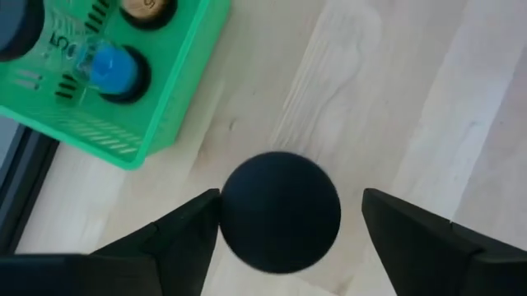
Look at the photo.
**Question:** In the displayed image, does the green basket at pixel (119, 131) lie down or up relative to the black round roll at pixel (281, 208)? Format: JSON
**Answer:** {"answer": "up"}

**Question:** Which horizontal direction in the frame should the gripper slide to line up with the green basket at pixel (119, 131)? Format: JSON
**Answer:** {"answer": "left"}

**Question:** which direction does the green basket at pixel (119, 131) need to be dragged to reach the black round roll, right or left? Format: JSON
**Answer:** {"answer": "right"}

